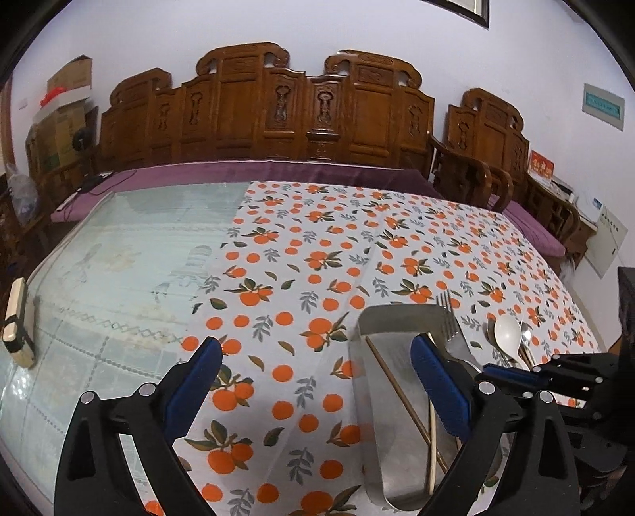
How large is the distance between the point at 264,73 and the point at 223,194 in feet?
2.989

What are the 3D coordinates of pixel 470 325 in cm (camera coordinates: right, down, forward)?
(22.8, 8.3, 30.6)

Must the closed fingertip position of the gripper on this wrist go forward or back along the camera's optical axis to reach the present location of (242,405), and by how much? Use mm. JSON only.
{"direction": "forward", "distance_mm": 80}

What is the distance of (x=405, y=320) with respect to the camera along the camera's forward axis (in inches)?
10.79

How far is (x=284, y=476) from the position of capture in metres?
0.160

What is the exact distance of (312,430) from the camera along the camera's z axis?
199 mm

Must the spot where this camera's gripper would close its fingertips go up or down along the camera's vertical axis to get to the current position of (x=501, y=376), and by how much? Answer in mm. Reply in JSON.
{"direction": "down", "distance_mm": 44}

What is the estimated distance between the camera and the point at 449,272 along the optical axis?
394 mm

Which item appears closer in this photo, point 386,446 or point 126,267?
point 386,446

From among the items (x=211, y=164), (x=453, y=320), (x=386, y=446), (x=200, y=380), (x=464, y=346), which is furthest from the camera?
(x=211, y=164)

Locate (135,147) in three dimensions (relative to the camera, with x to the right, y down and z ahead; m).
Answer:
(-1.123, -0.757, 1.050)

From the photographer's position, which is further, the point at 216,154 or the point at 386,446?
the point at 216,154

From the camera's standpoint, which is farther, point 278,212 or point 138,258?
point 278,212

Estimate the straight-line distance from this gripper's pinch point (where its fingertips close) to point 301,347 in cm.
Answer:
15.0

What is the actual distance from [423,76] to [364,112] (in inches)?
17.37

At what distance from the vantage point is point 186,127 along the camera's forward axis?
1.042m

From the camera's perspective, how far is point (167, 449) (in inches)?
1.61

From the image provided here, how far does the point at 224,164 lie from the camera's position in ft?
3.423

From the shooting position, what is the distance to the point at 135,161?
1092mm

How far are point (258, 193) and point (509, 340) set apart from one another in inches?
23.36

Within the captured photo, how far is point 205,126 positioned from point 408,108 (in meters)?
1.096

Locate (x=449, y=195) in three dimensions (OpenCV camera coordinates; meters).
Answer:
(0.581, -0.329, 0.921)

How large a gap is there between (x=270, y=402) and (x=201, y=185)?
1.948ft

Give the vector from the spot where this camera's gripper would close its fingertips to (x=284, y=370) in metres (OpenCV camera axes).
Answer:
(-0.035, 0.073, 0.116)

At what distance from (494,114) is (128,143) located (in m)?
2.278

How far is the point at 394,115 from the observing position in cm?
104.7

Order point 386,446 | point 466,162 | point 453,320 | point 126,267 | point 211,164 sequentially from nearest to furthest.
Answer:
point 386,446
point 453,320
point 126,267
point 466,162
point 211,164
